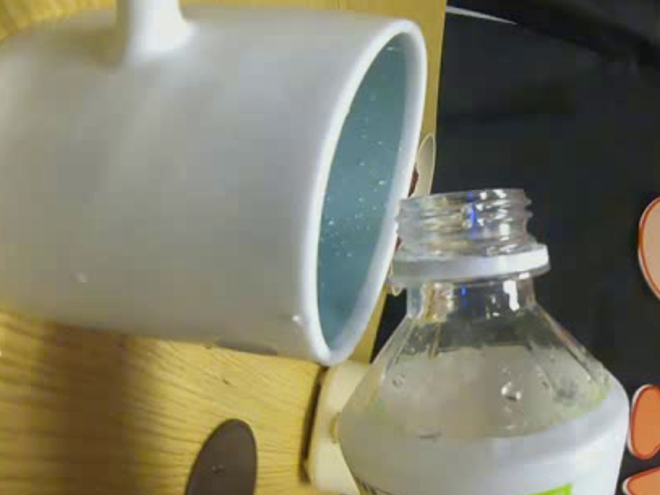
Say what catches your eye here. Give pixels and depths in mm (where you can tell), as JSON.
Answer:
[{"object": "bottle", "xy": [498, 481], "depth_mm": 70}, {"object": "white cup", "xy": [159, 179]}, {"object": "dark round disc", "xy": [219, 494]}]

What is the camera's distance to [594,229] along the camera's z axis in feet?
2.63

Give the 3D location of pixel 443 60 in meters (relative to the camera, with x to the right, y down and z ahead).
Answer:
(0.203, -0.458, 1.052)

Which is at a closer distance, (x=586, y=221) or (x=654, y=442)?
(x=654, y=442)

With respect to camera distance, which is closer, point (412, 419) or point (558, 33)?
point (412, 419)

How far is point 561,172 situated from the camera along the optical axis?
0.87 m

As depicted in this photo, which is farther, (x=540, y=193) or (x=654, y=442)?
(x=540, y=193)

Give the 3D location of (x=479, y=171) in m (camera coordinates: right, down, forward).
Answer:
(0.248, -0.156, 0.894)

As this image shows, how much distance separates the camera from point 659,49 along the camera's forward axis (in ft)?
3.19

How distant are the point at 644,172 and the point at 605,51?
15.75 inches

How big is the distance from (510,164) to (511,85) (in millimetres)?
242

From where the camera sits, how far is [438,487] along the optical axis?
0.07m

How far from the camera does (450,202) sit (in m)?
0.09

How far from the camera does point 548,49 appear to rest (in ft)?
3.44

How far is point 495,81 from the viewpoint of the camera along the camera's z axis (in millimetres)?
1007

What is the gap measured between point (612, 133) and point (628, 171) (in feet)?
0.35

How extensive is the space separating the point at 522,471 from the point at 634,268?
824 mm

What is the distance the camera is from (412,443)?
7.7 centimetres
